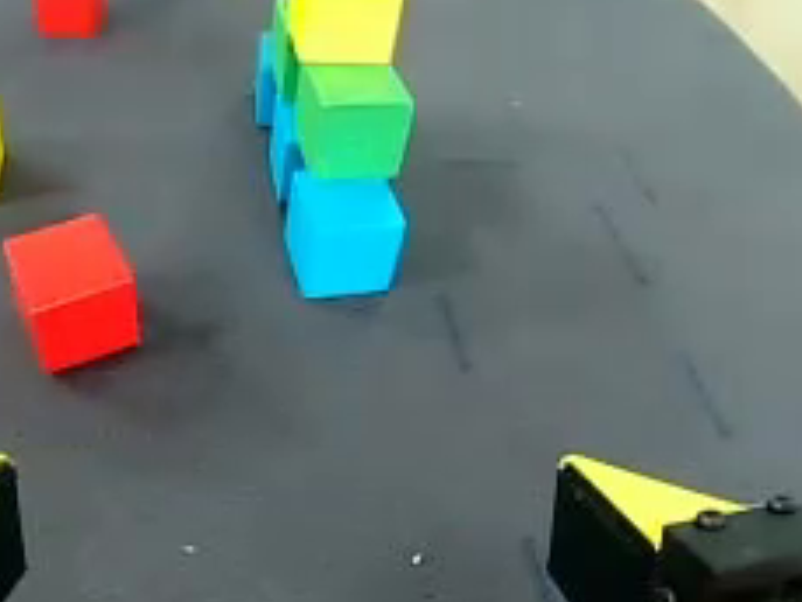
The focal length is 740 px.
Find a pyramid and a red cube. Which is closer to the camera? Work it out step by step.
Pyramid: pixel (344, 120), depth ≈ 22.1 cm
Red cube: pixel (71, 288), depth ≈ 19.1 cm
Comparison: 19.1 < 22.1
Answer: red cube
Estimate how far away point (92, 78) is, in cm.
32.0
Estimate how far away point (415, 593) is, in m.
0.166
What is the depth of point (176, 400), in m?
0.202
